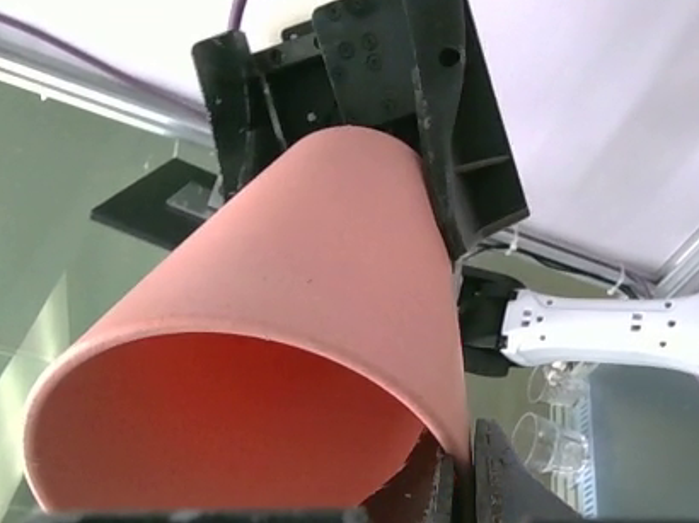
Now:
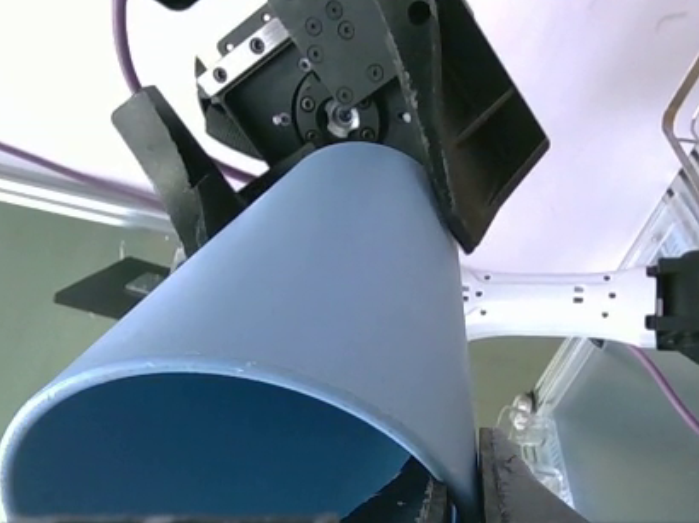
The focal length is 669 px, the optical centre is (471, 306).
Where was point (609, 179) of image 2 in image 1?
[694, 153]
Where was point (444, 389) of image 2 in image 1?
moved
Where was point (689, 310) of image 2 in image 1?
out of view
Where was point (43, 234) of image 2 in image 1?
[89, 127]
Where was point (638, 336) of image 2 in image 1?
[697, 367]
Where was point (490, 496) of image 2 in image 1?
on the gripper
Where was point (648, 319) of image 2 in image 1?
out of view
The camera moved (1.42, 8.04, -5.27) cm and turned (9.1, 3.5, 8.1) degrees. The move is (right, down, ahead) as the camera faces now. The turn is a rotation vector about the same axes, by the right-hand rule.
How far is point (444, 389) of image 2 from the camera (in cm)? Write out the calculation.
Same point in image 1: it moved, so can't triangulate
Depth ≈ 11.6 cm
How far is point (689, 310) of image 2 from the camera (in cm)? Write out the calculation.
Same point in image 1: out of view, so can't triangulate
Depth ≈ 56.0 cm
